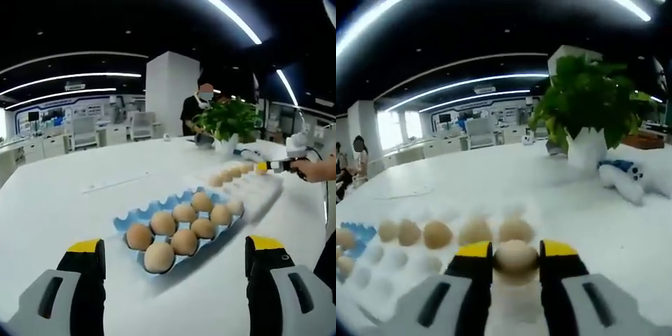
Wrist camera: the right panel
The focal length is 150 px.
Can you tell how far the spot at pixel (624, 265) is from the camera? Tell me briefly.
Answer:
Roughly 3.9 inches from the viewpoint.
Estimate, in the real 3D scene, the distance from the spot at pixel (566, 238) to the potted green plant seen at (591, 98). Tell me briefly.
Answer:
Roughly 11.6 inches.
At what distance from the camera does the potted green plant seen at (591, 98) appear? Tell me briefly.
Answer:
Estimated at 10.3 inches.
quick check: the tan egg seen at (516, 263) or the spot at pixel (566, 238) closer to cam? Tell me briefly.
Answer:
The tan egg seen at (516, 263) is closer.
